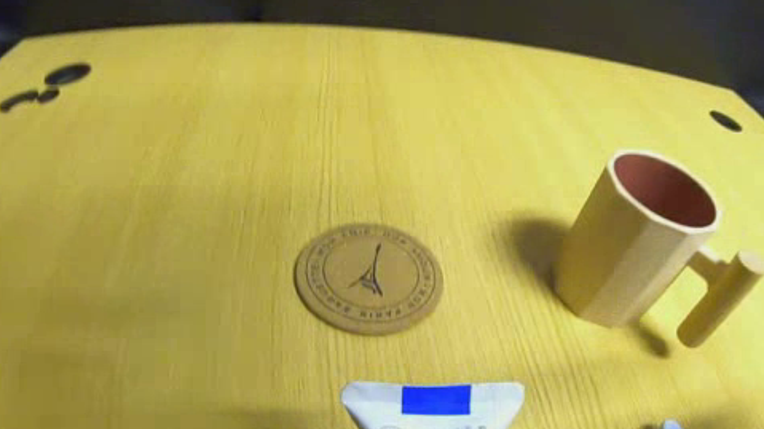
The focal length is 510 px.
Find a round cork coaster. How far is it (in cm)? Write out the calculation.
Location: (369, 279)
Opposite edges: (295, 279), (442, 279)
Apparent size = 442 - 295 = 147 px
Actual size ≈ 9.2 cm
Depth = focal length · actual size / apparent size = 510 · 9.2 / 147 = 31.9 cm
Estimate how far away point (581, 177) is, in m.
0.453
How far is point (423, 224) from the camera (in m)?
0.365
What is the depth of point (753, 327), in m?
0.359
